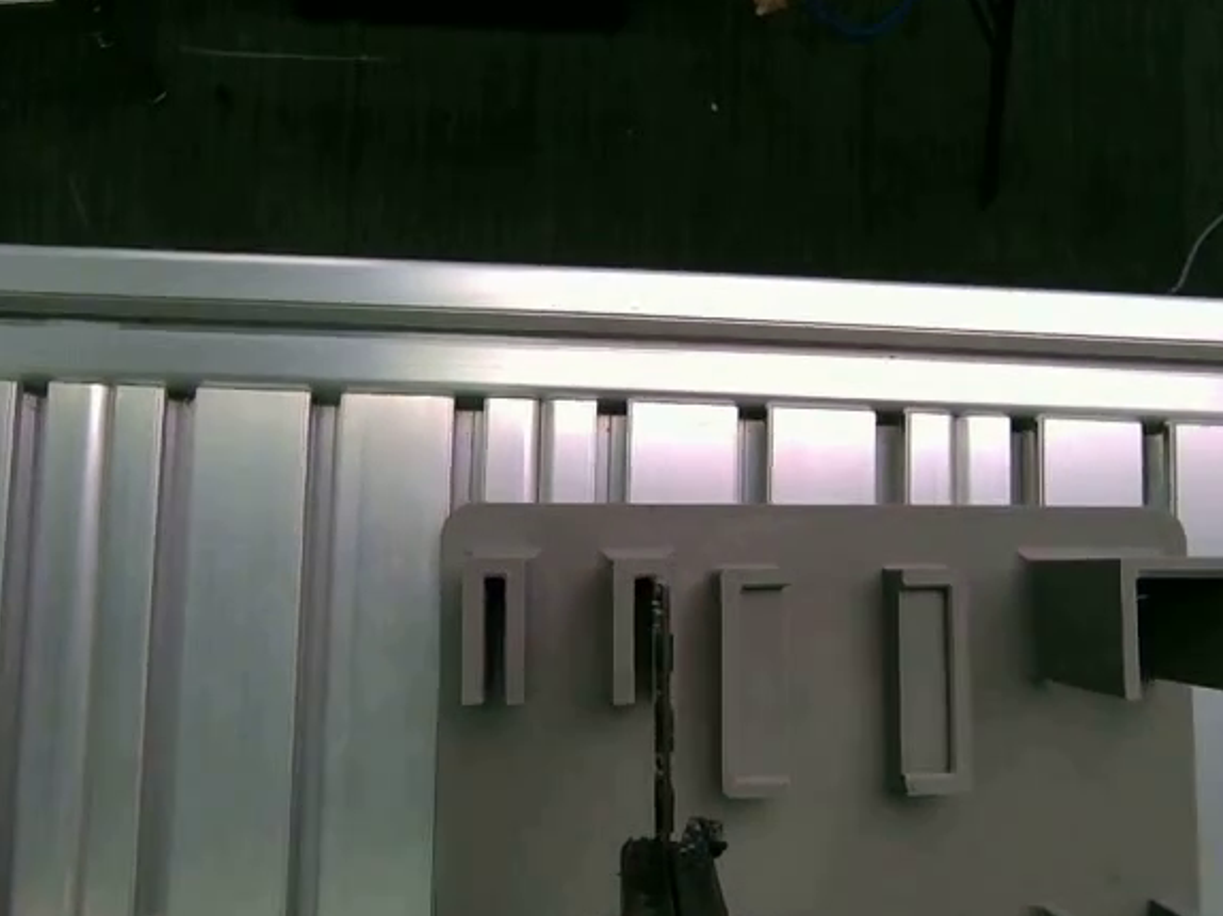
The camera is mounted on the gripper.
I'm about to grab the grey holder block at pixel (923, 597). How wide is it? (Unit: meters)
around 0.020 m

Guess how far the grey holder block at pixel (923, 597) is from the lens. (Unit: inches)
around 8.7 in

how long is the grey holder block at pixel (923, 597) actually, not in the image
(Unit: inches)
around 2.3 in

